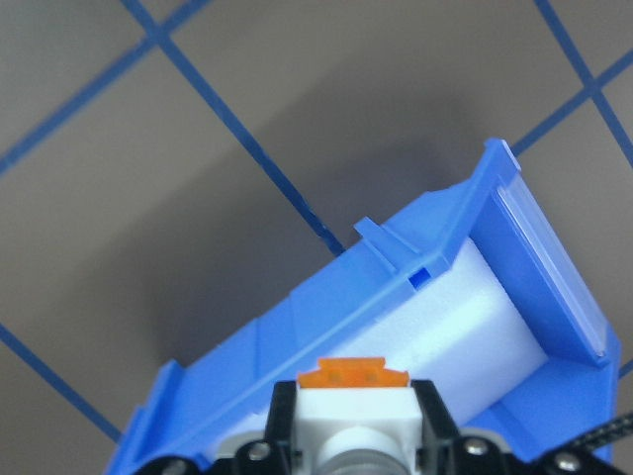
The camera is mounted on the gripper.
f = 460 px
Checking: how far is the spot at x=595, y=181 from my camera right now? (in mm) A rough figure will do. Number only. 387
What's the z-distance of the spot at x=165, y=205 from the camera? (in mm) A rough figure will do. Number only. 346
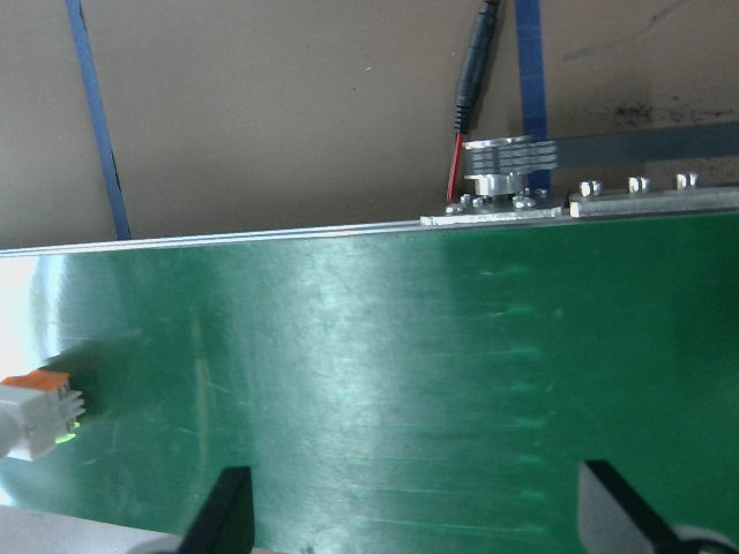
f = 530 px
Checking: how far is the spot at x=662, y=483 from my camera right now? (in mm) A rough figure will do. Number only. 193
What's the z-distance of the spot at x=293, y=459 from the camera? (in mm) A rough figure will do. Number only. 245
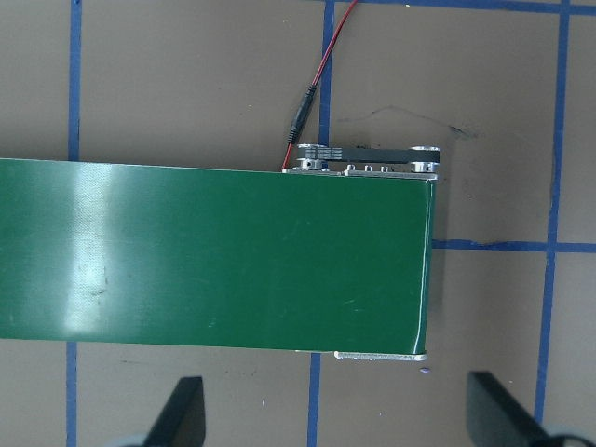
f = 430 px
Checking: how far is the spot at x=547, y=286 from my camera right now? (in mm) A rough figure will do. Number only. 447
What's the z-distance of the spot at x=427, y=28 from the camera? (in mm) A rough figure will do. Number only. 425
